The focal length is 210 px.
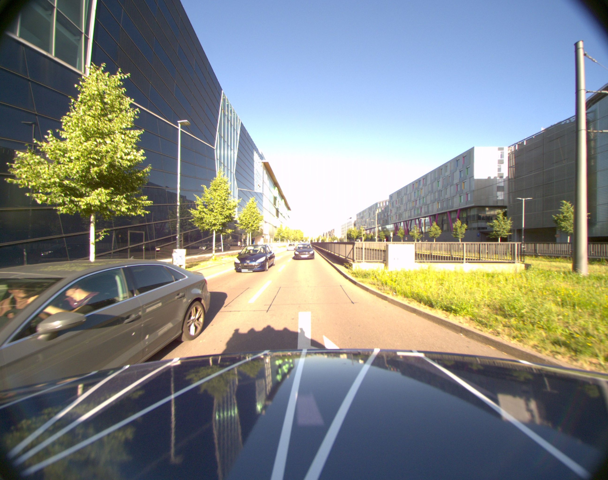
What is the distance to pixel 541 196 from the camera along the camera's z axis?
1634 inches

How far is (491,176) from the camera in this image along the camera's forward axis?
58645mm

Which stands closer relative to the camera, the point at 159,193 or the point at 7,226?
the point at 7,226

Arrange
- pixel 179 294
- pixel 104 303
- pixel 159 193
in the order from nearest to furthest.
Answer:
pixel 104 303
pixel 179 294
pixel 159 193

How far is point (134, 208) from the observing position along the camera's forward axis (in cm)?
828

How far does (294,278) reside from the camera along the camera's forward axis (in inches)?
394

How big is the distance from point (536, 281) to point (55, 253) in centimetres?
2023

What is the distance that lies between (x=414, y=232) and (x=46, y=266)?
75.2 m

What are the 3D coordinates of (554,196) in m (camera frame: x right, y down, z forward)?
(45.89, -8.49, 39.35)

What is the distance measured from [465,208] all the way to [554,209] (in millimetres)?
25789

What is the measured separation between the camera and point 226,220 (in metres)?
17.3

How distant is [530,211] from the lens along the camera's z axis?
43.4m

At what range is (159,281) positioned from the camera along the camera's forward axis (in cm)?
309

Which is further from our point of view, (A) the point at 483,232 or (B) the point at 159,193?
(A) the point at 483,232

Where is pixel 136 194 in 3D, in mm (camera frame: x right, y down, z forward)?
(-6536, -1865, 8273)

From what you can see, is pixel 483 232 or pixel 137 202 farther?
pixel 483 232

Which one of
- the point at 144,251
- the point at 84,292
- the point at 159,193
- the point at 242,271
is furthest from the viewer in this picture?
the point at 159,193

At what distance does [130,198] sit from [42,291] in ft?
25.7

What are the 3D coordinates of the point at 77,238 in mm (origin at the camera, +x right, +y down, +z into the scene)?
(-11727, -175, 11001)

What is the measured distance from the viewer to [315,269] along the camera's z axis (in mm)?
12266

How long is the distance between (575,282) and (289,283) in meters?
10.1

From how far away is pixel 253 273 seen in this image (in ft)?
37.4

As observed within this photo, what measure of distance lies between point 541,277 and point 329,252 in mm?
14852
